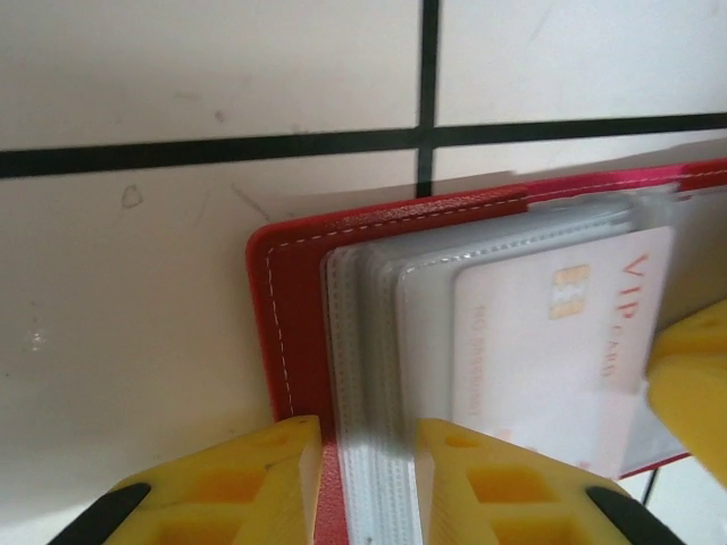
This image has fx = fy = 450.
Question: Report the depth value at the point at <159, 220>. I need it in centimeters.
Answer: 7 cm

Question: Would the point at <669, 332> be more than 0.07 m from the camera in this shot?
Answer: yes

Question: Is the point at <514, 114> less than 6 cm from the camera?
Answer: no

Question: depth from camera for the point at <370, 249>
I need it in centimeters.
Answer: 8 cm

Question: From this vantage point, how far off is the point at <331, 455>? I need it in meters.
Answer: 0.10 m

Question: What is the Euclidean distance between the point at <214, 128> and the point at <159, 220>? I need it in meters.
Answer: 0.02 m

